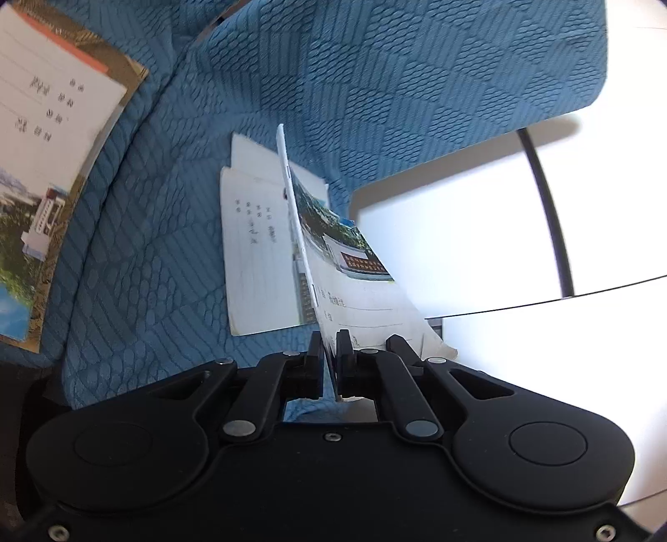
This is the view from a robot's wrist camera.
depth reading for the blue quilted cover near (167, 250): 24.3 centimeters
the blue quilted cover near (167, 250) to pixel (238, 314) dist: 9.7 centimeters
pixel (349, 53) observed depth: 31.5 centimeters
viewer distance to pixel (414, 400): 7.0 centimeters
